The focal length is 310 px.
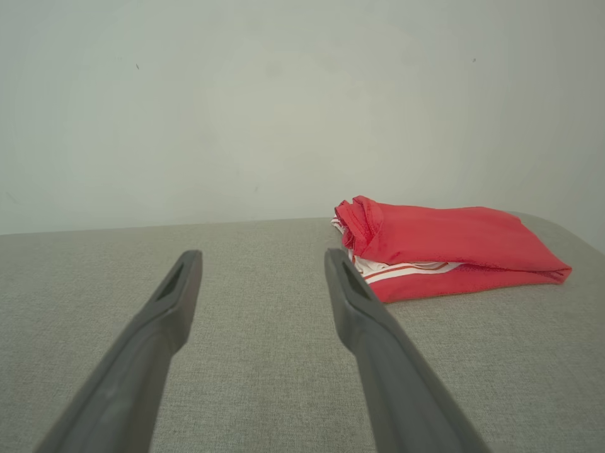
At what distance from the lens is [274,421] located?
0.193 m

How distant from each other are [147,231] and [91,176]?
0.848 ft

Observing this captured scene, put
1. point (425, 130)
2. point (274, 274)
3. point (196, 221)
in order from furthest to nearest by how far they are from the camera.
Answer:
point (196, 221) > point (425, 130) > point (274, 274)

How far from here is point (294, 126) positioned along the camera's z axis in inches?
20.94

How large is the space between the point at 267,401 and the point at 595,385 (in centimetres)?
21.6

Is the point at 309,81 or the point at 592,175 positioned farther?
the point at 592,175

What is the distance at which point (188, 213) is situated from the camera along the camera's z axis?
1.995 feet

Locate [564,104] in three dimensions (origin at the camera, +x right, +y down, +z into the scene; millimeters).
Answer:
(417, -195, 512)

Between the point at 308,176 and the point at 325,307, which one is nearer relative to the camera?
the point at 325,307

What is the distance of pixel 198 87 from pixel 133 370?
534mm

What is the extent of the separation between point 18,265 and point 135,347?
442 mm

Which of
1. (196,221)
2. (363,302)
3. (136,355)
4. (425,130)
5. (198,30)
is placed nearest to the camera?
(136,355)

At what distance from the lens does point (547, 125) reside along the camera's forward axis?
0.527 m

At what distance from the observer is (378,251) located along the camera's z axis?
0.991ft

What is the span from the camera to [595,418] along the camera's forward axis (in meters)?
0.191

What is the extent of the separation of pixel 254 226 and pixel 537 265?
0.311 metres

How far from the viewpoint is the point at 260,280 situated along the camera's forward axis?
309 millimetres

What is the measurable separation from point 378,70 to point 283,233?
305mm

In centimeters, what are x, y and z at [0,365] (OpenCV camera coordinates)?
(-24.8, 11.6, 22.5)

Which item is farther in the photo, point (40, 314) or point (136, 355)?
point (40, 314)

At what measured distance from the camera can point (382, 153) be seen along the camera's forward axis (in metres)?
0.552

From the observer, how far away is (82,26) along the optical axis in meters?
0.461

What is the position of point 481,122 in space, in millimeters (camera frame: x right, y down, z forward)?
(292, -171, 527)
